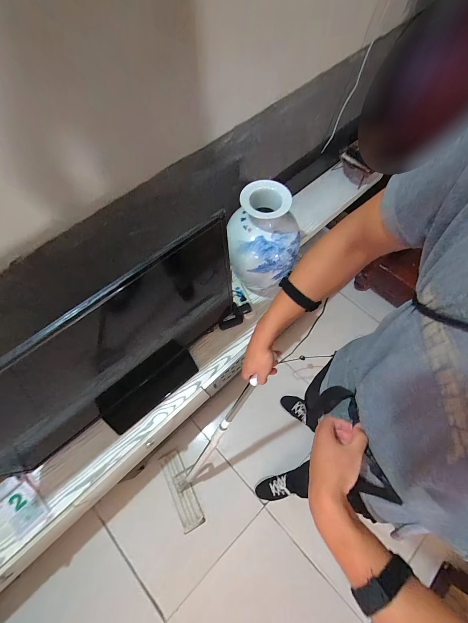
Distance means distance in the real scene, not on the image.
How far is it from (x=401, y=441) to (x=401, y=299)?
162.2cm

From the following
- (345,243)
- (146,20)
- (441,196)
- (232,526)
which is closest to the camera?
(441,196)

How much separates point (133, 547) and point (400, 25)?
2438 millimetres

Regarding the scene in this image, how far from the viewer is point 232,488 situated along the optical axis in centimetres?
119.7

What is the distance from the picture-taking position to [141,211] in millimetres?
839

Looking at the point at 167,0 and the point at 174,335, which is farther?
the point at 174,335

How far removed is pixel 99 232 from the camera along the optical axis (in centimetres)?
77.3

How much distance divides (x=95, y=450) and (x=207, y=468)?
565 millimetres

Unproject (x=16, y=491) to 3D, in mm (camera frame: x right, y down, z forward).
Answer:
(-748, 629, 877)

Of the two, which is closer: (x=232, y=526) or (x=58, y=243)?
(x=58, y=243)

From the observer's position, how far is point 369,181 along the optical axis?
124.5 centimetres

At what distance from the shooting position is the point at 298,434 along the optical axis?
4.131 feet

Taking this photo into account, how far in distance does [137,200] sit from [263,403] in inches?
43.14

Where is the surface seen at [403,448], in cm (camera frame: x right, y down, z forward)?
(20.9, 17.1, 29.1)

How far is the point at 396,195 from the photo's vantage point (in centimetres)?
31.3

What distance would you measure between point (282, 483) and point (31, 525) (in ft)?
3.14

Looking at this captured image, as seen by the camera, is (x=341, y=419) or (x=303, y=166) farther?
(x=303, y=166)

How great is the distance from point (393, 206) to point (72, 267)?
2.688 ft

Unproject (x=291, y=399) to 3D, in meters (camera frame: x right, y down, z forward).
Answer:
(0.317, 0.492, 1.344)

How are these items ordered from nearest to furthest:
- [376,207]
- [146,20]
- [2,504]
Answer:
[376,207], [146,20], [2,504]

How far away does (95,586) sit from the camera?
1185mm

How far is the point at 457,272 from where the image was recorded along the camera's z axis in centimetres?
22.8

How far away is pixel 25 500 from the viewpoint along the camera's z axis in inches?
34.21
